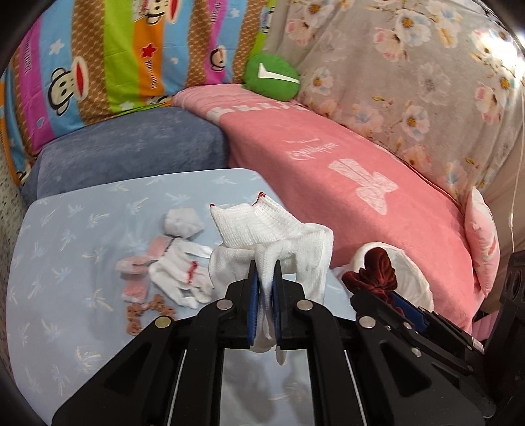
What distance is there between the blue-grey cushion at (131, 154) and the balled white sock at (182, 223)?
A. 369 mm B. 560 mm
A.

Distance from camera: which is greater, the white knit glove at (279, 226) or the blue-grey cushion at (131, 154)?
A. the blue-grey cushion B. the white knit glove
A.

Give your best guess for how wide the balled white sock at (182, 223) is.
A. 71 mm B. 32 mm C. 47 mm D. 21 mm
C.

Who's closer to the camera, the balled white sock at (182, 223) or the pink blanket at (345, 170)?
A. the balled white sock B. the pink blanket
A.

